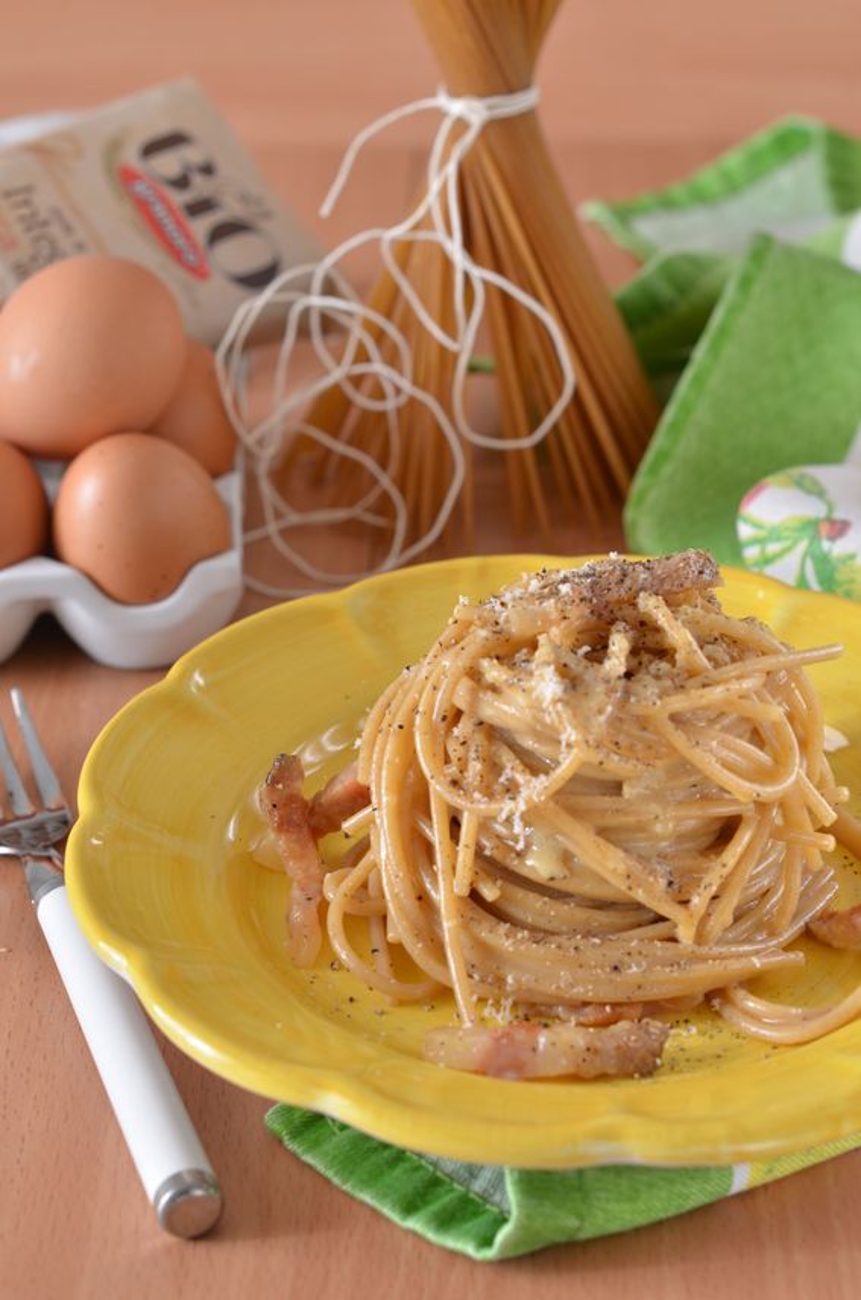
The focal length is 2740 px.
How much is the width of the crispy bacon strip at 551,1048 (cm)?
1.0 centimeters.
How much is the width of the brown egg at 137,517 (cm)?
4.5 centimeters.
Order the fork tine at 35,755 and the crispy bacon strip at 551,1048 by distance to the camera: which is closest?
The crispy bacon strip.
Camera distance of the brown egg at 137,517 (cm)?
69.8 centimeters.
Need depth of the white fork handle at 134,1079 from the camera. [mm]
549 millimeters.
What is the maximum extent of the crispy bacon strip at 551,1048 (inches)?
1.8 inches.
